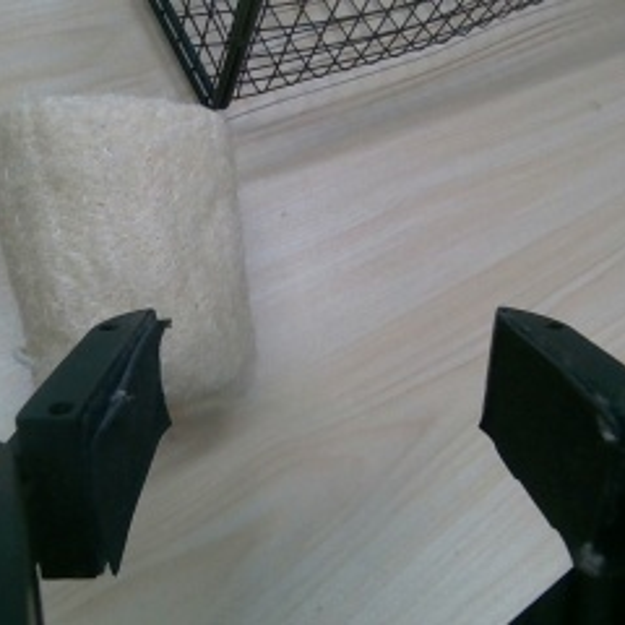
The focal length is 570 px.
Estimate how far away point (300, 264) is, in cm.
20.7
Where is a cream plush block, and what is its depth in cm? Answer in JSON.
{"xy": [108, 167], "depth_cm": 12.9}
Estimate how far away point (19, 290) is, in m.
0.133
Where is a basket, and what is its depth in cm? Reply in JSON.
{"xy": [287, 48], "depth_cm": 22.9}
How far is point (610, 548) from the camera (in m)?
0.071
